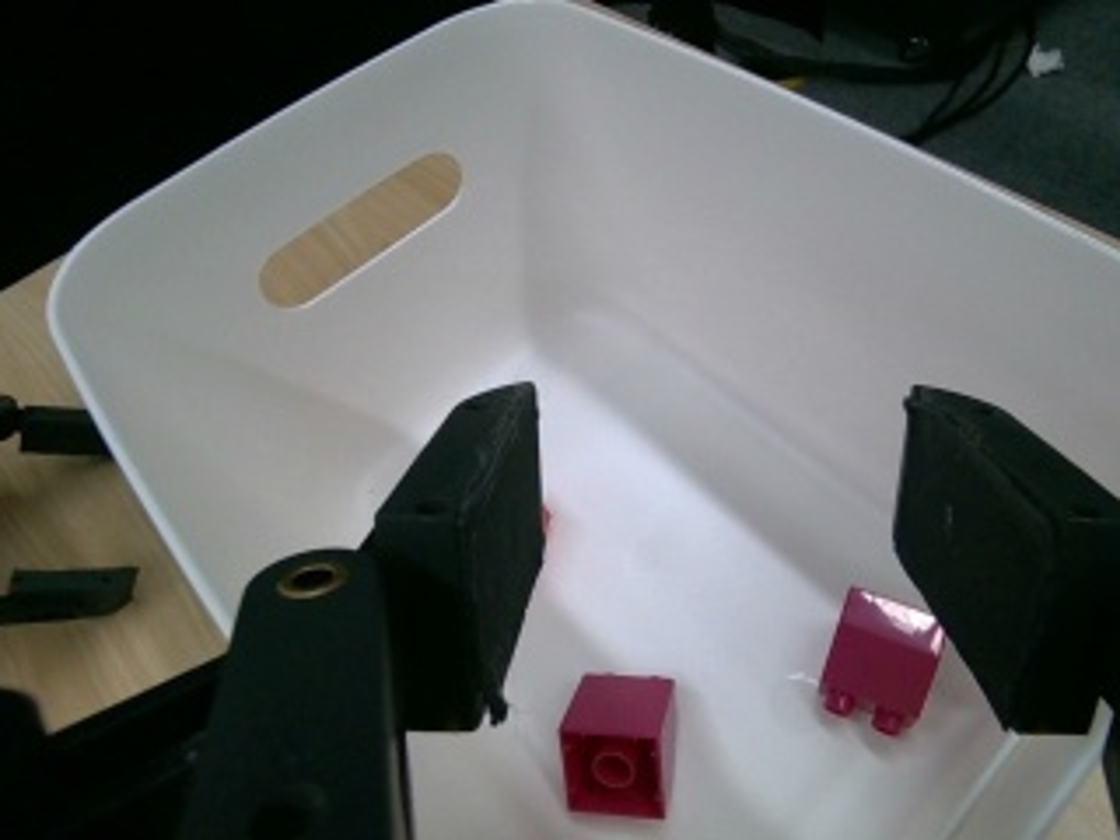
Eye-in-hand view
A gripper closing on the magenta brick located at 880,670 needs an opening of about 3 cm.
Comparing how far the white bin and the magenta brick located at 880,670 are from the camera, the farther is the white bin.
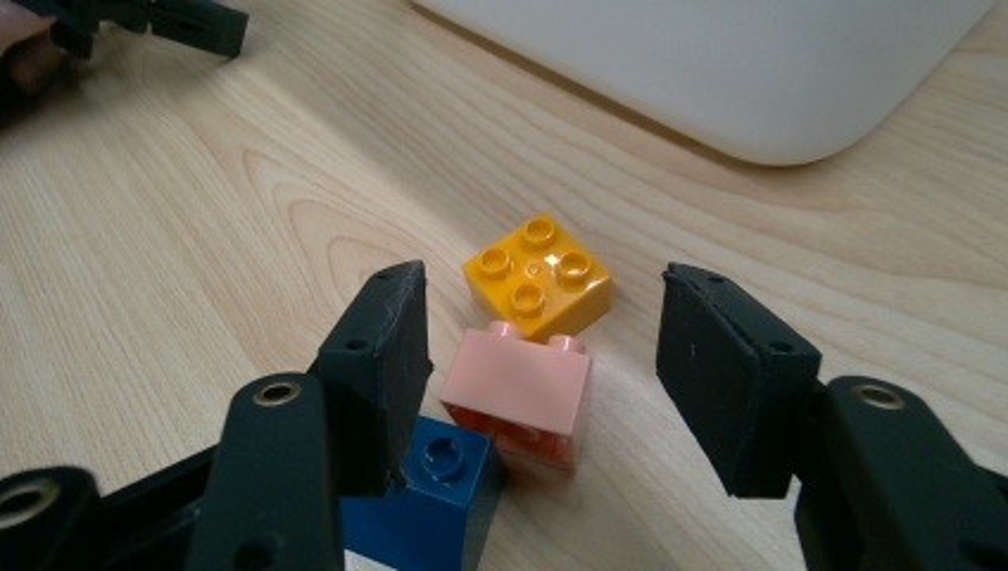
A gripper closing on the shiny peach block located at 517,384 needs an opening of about 3 cm.
